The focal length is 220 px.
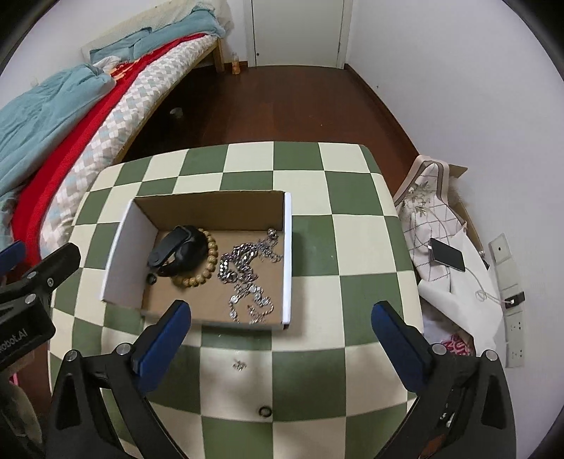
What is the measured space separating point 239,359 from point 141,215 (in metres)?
0.199

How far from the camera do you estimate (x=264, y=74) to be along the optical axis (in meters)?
1.503

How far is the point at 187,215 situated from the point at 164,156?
193 mm

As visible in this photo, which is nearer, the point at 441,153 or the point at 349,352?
the point at 349,352

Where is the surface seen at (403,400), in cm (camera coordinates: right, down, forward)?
(14.0, 18.3, 16.6)

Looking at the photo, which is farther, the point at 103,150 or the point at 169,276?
the point at 103,150

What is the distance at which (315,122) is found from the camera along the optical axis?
1110mm

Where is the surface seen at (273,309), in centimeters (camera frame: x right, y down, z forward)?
(-0.8, 7.3, 22.1)

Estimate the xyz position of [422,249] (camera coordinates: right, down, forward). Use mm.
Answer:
(416, 30, 539)

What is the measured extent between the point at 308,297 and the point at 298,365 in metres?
0.074

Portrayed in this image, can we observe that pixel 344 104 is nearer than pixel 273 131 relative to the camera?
No

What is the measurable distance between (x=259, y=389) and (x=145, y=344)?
0.165 meters

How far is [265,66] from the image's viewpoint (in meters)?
1.626

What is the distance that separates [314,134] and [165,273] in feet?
3.532

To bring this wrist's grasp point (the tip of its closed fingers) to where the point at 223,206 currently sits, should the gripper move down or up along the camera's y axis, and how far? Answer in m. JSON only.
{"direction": "up", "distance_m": 0.072}

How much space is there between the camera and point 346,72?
5.234ft

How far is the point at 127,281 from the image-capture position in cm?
19.3

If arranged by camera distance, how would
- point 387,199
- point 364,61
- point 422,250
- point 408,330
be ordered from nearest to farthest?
1. point 408,330
2. point 387,199
3. point 422,250
4. point 364,61

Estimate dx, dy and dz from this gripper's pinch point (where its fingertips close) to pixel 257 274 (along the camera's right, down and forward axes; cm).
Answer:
(-2.7, 0.2, 11.0)

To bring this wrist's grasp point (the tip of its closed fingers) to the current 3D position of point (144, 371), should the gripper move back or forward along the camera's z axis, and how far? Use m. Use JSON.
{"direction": "back", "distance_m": 0.074}

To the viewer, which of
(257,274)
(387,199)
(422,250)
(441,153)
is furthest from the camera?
(441,153)

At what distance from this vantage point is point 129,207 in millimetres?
199

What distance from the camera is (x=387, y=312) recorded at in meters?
0.089

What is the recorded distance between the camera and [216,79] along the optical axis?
4.903 ft

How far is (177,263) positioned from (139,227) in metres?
0.070

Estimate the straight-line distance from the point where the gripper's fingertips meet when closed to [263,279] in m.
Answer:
0.110

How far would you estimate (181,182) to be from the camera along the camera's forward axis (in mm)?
306
